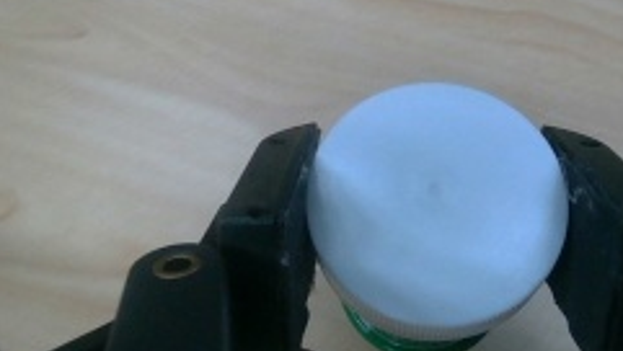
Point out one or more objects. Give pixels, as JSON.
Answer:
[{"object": "bottle", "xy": [401, 339]}]

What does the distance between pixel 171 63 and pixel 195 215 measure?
0.185 feet

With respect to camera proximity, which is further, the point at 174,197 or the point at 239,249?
the point at 174,197

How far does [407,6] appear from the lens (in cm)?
19.0

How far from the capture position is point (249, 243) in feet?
0.251

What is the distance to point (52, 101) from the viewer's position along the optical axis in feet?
0.633

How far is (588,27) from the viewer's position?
0.578ft

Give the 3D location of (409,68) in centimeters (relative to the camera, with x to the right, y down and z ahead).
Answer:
(3.2, -3.5, 18.0)

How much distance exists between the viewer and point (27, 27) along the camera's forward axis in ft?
0.682

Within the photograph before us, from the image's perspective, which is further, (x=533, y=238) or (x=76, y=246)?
(x=76, y=246)

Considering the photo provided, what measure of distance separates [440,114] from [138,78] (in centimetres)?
12.8

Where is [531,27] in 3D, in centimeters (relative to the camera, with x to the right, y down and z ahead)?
(7.4, -5.0, 17.9)

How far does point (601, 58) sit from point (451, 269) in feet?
0.413

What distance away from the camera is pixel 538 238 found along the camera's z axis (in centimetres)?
8.4

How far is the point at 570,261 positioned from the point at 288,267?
0.045 metres

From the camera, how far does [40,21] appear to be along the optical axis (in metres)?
0.208

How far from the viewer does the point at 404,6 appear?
7.47 inches

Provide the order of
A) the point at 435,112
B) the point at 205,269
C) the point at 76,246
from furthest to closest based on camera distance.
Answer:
the point at 76,246
the point at 435,112
the point at 205,269
